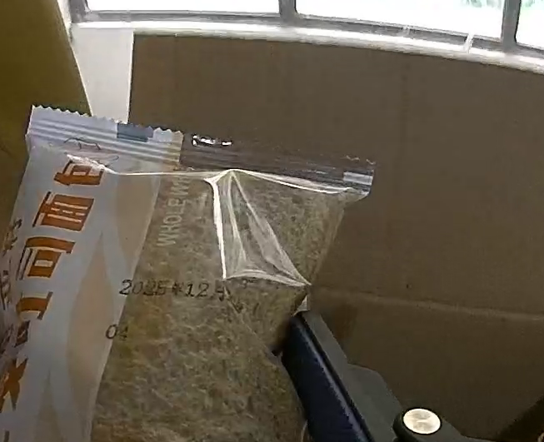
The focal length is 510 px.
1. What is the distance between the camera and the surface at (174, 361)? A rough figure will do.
Approx. 0.09 meters
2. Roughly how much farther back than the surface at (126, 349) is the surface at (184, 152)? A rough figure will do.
Approx. 0.04 meters
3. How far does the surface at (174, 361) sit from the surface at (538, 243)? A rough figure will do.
Approx. 0.20 meters
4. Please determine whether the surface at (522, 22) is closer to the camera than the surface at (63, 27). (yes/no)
No
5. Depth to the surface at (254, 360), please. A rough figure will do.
Approx. 0.10 meters
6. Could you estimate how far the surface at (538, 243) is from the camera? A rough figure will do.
Approx. 0.22 meters
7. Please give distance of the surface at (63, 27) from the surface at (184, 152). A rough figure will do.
Approx. 0.09 meters
